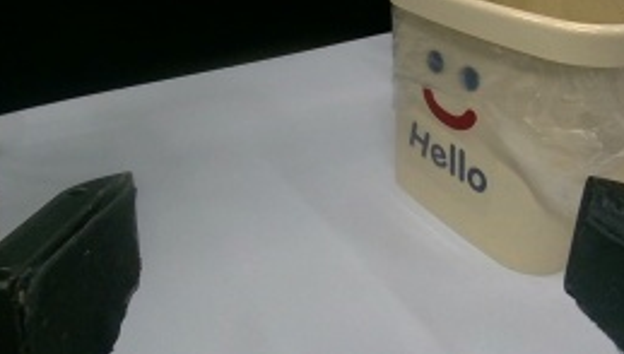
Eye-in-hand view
deeper object, the bin at (516, 131) vs pixel (444, 116) = pixel (444, 116)
pixel (3, 217) observed depth (cm) = 37
pixel (497, 222) depth from viewpoint (cm) = 31
